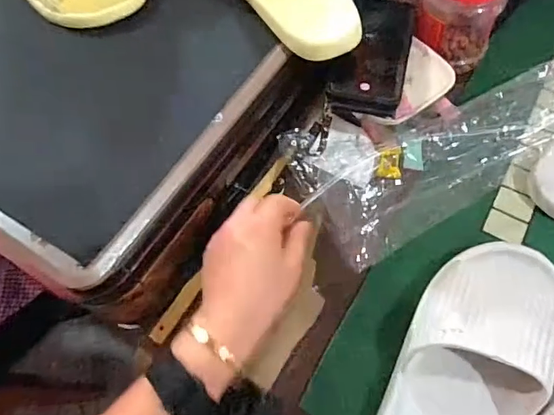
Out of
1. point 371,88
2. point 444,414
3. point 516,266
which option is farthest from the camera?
point 371,88

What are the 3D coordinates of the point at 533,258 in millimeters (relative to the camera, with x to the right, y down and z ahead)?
(244, 48, 420)

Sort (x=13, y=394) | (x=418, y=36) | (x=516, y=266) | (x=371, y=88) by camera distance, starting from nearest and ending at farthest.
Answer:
1. (x=516, y=266)
2. (x=371, y=88)
3. (x=418, y=36)
4. (x=13, y=394)

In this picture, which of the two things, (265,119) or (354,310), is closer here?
(354,310)

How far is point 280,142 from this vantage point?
487mm

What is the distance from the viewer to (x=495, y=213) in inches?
18.55

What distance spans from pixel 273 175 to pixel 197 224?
10.4cm

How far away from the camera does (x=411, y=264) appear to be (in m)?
0.440

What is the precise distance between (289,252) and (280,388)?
0.440 feet

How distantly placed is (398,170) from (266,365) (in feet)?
0.793

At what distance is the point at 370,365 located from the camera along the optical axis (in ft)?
1.381

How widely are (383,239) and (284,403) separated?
17.5 cm

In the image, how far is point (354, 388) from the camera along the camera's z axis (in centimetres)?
41.7

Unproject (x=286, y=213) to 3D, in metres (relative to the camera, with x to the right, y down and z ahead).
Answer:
(0.009, 0.004, 0.387)

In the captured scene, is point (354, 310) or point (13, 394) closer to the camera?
point (354, 310)

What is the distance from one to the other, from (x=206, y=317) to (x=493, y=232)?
12.02 inches

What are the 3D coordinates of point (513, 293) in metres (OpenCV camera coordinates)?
(0.206, 0.074, 0.390)

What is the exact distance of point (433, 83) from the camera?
47.0cm

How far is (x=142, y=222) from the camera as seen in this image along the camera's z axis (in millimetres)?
399

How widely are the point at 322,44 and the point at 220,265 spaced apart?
9.55 inches

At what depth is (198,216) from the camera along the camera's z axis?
46.2 centimetres

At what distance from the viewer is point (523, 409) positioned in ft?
1.187

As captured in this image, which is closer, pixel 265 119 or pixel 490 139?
pixel 490 139
